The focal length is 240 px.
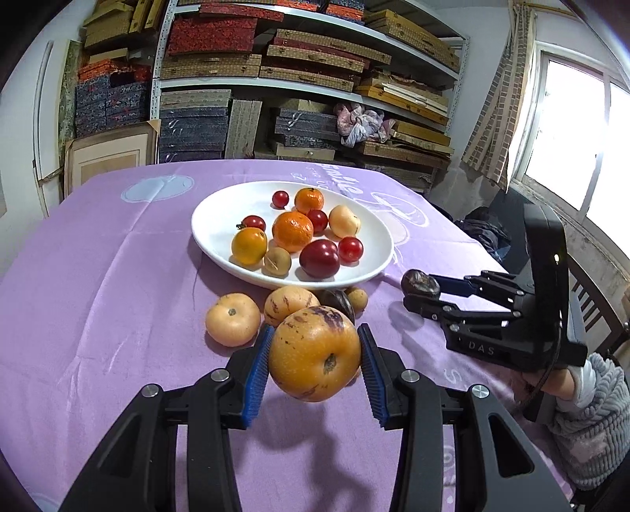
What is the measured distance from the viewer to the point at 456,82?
3.855ft

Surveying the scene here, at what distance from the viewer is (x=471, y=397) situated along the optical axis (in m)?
0.060

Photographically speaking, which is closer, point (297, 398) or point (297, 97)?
point (297, 398)

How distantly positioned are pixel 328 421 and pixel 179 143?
4.699 feet

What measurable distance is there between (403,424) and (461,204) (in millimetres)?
1836

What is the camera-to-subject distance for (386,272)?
31.0cm

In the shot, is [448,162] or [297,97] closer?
[297,97]

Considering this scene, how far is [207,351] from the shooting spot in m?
0.176

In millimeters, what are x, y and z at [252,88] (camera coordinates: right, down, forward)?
(-370, -1037, 1076)

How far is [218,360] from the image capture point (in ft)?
0.565

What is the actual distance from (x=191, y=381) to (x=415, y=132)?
5.472 feet

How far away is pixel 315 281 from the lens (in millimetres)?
251

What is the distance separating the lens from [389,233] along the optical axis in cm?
31.7

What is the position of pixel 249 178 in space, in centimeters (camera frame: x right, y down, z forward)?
(-14.8, -19.8, 49.7)

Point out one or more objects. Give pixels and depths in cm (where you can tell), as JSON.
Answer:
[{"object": "white plate", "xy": [221, 237], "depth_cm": 28.4}, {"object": "yellow-orange speckled fruit", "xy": [315, 352], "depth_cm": 9.5}, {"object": "window", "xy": [570, 130]}]

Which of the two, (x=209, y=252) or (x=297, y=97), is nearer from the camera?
(x=209, y=252)

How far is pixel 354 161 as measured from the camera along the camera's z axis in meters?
1.411

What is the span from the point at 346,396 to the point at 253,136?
4.546 ft
